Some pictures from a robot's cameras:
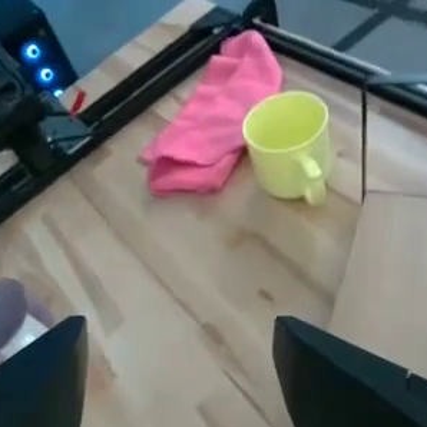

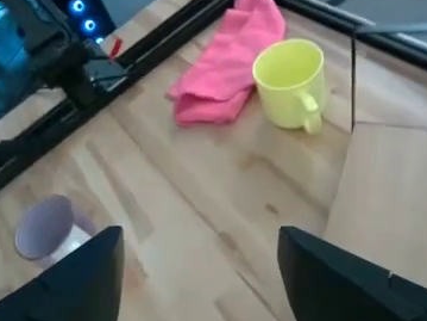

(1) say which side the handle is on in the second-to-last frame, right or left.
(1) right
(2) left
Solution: (1)
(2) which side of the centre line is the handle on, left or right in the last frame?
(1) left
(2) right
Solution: (2)
